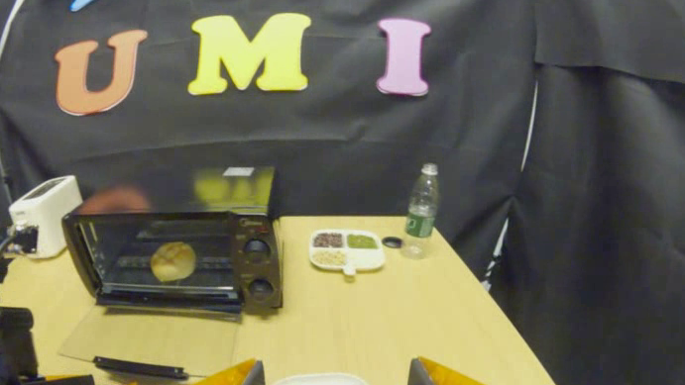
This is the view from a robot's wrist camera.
Let me know the depth of the spot at pixel <278, 80>. Tell me briefly. Answer: Roughly 87.0 centimeters from the viewpoint.
Looking at this photo, what's the depth of the spot at pixel <305, 343>? Tell me briefly. Answer: About 39.5 centimeters from the camera.
How far away from the viewer does the spot at pixel <174, 262> sit? Tell me briefly. Answer: Roughly 43.9 centimeters.
Find the depth of the spot at pixel <125, 111>. Answer in a sentence. Answer: The spot at pixel <125, 111> sits about 74.2 centimeters away.
